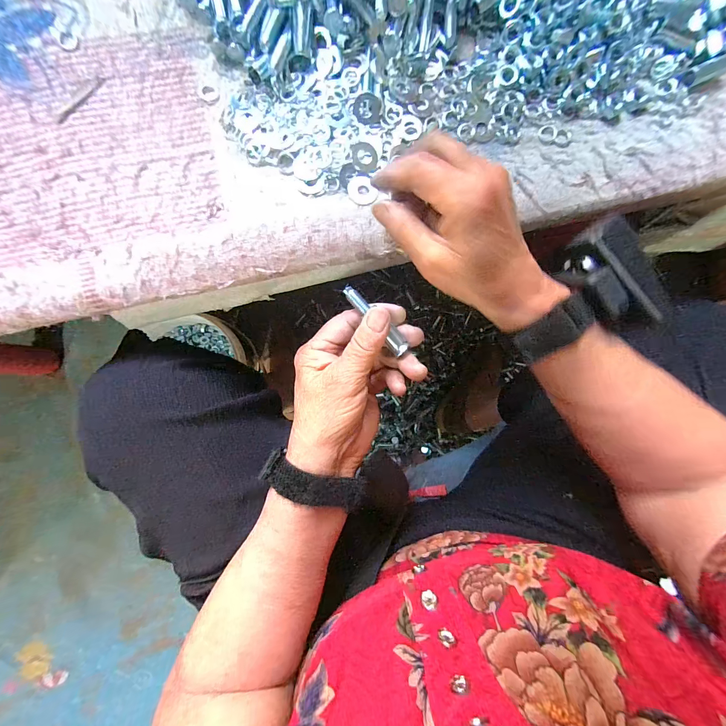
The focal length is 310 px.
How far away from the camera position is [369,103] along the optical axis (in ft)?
0.795

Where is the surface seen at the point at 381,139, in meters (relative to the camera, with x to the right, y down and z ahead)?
(0.014, -0.176, 0.247)

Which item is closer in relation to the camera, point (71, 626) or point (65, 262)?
point (65, 262)

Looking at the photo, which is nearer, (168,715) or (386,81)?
(168,715)

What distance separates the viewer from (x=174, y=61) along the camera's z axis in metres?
0.245

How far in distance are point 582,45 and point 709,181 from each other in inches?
6.02

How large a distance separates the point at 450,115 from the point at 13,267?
342mm

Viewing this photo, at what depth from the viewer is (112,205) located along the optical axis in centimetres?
22.9

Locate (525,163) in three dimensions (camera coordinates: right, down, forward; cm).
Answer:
(13.2, -16.2, 25.5)

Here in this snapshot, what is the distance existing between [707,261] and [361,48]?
36.24 inches

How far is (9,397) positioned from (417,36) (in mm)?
919

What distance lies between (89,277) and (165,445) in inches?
5.55

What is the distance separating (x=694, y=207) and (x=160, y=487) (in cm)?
70.7

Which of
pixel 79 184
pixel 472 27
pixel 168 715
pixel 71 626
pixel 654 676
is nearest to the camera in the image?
pixel 654 676

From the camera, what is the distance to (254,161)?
24.3 centimetres

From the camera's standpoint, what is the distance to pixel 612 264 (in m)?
0.187

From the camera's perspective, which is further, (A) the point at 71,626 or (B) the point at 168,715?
(A) the point at 71,626

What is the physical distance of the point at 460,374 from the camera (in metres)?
0.632

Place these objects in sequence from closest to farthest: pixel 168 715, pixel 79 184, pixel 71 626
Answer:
1. pixel 168 715
2. pixel 79 184
3. pixel 71 626

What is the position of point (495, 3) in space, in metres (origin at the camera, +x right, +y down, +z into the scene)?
(0.104, -0.282, 0.246)

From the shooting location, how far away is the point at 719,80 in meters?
0.268

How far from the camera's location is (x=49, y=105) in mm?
233

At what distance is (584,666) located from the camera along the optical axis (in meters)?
0.171
